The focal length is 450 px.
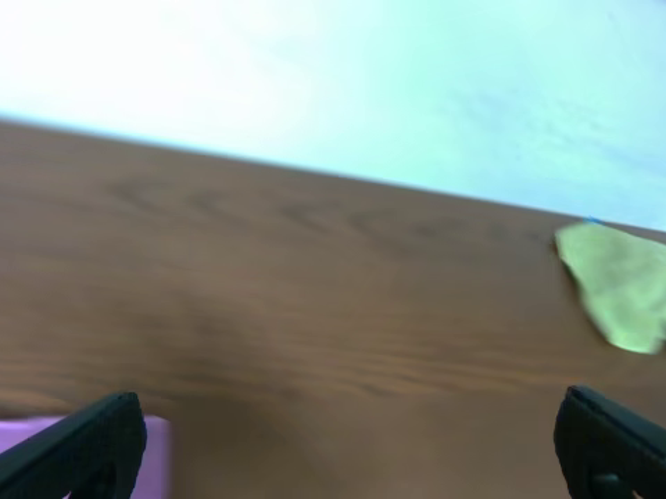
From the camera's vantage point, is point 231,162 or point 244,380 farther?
point 231,162

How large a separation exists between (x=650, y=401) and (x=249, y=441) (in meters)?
0.505

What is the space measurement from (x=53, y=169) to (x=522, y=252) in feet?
2.087

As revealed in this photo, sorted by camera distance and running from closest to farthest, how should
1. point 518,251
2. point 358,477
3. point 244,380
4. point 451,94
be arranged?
1. point 358,477
2. point 244,380
3. point 451,94
4. point 518,251

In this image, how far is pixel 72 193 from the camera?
473mm

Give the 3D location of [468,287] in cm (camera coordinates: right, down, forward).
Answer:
(17.8, 5.0, 58.8)

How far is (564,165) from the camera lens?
0.789 m

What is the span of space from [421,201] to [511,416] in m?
0.346

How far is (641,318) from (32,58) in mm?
826

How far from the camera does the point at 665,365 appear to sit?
0.614m

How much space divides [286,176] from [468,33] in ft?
1.012

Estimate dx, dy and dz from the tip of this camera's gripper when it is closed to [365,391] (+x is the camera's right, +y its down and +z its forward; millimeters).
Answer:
(30, 100, 328)

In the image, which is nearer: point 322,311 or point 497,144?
point 322,311

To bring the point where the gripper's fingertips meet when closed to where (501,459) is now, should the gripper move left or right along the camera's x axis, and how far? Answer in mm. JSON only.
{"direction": "right", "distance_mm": 159}

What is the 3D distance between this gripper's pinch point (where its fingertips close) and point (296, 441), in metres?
0.300

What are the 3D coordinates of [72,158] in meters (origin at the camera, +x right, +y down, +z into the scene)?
(-0.292, -0.102, 0.508)

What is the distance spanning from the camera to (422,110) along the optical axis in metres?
0.651

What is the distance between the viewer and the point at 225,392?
377 millimetres

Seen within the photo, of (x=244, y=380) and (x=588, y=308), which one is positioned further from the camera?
(x=588, y=308)

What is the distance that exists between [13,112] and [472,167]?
638 millimetres

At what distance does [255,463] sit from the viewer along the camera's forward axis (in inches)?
13.57

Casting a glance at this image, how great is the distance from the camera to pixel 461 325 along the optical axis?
53.2 cm

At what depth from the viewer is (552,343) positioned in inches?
22.29

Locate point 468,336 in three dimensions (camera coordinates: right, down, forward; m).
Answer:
(0.158, 0.101, 0.522)

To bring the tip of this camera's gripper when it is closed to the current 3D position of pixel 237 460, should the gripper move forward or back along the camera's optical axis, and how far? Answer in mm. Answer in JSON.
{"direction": "forward", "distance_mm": 247}

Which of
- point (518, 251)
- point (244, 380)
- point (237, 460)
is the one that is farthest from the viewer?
point (518, 251)

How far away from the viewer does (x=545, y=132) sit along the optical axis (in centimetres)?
73.1
